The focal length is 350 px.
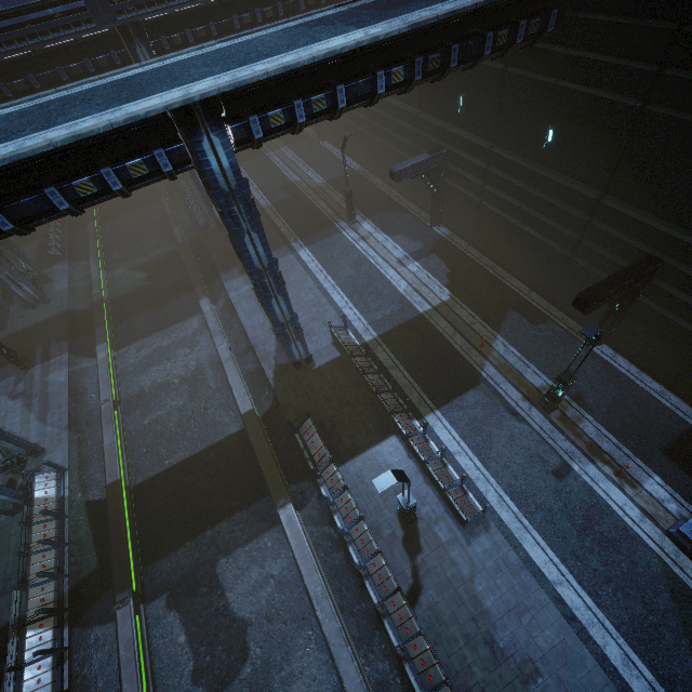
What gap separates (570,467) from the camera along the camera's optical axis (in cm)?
1330

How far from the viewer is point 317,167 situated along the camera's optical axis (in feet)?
101

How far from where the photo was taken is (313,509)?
1444cm

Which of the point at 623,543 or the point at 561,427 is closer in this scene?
the point at 623,543

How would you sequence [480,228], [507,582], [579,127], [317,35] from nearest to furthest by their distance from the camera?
[317,35] < [507,582] < [579,127] < [480,228]

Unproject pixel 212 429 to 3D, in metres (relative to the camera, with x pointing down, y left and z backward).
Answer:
(4.28, 6.81, -17.66)

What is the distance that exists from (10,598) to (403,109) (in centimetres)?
3039

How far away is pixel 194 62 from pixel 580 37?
12529 millimetres

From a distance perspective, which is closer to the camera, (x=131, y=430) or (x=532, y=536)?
(x=532, y=536)

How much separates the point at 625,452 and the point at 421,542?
28.4 feet

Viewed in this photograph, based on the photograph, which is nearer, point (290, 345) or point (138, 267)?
point (290, 345)

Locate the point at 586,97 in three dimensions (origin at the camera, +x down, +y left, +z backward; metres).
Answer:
(-8.80, -8.53, -12.27)

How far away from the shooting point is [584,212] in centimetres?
1423

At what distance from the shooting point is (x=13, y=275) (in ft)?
72.3

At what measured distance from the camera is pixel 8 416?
18.6 meters

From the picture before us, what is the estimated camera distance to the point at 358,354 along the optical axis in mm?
17328

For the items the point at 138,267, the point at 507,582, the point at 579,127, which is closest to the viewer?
the point at 507,582

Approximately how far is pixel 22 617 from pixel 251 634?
8088mm

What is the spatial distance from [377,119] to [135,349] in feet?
73.9

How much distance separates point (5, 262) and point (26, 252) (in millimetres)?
9669

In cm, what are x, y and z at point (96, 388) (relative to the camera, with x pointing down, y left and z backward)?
(249, 1451, -2014)

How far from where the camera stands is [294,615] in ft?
41.4

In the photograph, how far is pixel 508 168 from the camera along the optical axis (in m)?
16.5
